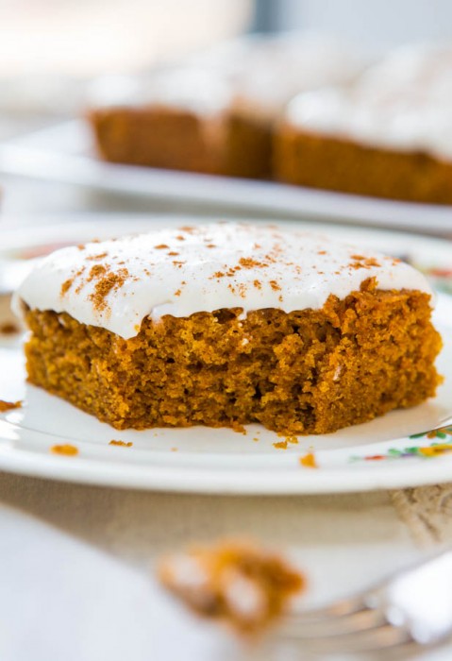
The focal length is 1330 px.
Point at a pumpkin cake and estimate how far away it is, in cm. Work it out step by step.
Pixel: (230, 329)
Endpoints: (26, 321), (438, 336)
Apparent size = √((438 - 26)² + (336 - 321)²) = 412 px
Physical size ≈ 8.4 cm
Distance from the camera = focal length · physical size / apparent size = 1330 · 8.4 / 412 = 27.1 cm
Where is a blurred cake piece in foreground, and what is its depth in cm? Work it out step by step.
Pixel: (232, 584)
Endpoints: (159, 570), (300, 591)
Apparent size = √((300 - 159)² + (591 - 570)²) = 143 px
Physical size ≈ 2.4 cm
Distance from the camera = focal length · physical size / apparent size = 1330 · 2.4 / 143 = 22.3 cm
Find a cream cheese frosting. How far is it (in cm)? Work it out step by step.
Pixel: (205, 274)
Endpoints: (21, 285), (417, 271)
Apparent size = √((417 - 21)² + (285 - 271)²) = 396 px
Physical size ≈ 8.1 cm
Distance from the camera = focal length · physical size / apparent size = 1330 · 8.1 / 396 = 27.2 cm
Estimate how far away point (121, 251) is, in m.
0.282
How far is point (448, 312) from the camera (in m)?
0.320
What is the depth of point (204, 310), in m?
0.263
